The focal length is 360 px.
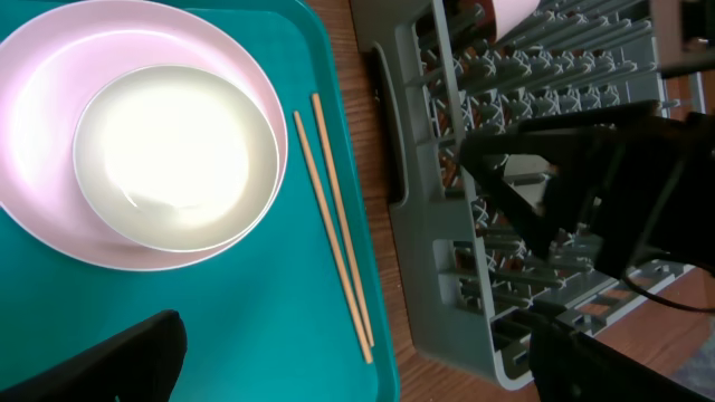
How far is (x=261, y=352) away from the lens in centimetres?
29.4

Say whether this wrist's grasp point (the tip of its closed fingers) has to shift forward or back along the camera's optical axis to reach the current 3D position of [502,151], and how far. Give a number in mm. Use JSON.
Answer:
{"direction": "forward", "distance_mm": 105}

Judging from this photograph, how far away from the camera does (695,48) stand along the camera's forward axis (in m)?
0.146

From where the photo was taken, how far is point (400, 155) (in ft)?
1.105

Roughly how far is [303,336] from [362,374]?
7.3 cm

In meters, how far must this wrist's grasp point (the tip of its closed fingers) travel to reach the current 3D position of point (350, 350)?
0.258

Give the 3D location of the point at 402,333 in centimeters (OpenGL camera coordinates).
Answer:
(4.5, -13.2, -36.5)

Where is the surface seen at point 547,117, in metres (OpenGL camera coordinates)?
(0.131, 0.058, -0.249)

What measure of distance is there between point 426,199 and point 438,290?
0.084m

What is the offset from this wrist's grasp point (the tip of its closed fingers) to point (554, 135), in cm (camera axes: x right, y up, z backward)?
(9.2, 6.4, -7.2)

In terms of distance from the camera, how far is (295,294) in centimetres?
31.0

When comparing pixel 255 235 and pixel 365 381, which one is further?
pixel 365 381

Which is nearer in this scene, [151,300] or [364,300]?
[151,300]

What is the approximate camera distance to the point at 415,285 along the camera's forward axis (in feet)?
1.153

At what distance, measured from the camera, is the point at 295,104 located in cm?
31.7

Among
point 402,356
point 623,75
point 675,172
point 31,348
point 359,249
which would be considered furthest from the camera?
point 623,75

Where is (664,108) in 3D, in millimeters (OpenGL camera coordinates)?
(457, 139, -536)

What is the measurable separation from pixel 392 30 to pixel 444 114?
8.6 cm

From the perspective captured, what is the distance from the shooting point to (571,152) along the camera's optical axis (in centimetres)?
15.9

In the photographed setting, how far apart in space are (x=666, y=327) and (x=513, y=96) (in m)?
0.540

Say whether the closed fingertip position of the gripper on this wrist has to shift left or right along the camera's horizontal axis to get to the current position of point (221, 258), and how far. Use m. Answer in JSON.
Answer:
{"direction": "left", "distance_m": 0.105}

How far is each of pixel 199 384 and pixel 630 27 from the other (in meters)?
0.622

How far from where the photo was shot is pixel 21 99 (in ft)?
0.724

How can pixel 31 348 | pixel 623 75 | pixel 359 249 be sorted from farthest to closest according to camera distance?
pixel 623 75 → pixel 359 249 → pixel 31 348

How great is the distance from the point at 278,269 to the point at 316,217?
55 mm

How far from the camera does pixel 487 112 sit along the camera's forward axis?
1.335 ft

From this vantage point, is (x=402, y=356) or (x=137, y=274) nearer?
(x=137, y=274)
